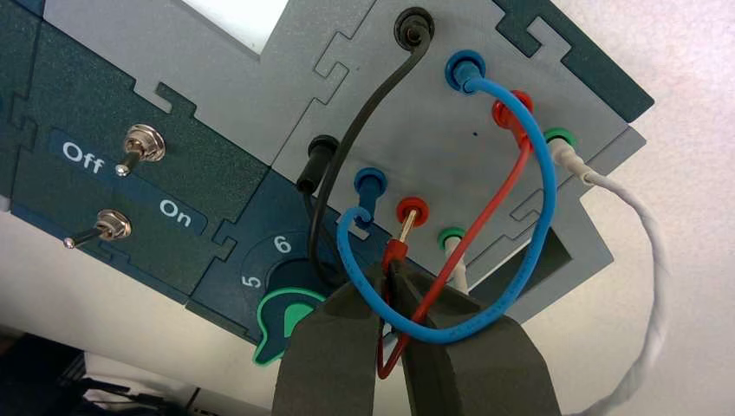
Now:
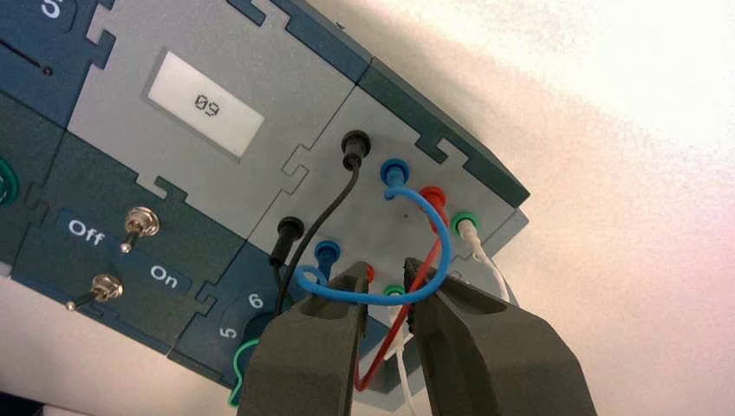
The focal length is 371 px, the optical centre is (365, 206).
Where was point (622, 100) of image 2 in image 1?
out of view
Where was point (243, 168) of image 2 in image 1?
[264, 69]
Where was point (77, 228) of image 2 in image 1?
[72, 152]
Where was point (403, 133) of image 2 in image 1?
[480, 11]
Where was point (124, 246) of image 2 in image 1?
[120, 168]
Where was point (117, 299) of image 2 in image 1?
[125, 239]
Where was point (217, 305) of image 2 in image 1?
[237, 249]
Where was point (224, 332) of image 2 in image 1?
[247, 281]
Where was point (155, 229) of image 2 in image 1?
[161, 153]
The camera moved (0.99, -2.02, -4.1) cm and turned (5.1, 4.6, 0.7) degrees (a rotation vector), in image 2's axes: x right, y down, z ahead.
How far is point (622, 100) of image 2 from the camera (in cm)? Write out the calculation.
Same point in image 1: out of view, so can't triangulate
Estimated depth ≈ 24.2 cm
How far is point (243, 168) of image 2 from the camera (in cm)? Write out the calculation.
Same point in image 1: (264, 69)
Lens distortion: small
Corrected for the turn = (264, 69) rotated by (-5.1, -4.6, -0.7) degrees = (233, 104)
Shift in y = 104 - 168 = -64 px
Pixels from centre = 104 - 206 = -102 px
Depth = (focal length * move down - pixels from centre * move ahead) / shift = (371 * (-2.02) - (-102) * (-4.1)) / (-64) = (-749.42 - 418.2) / (-64) = -1167.62 / (-64) = 18.2 cm
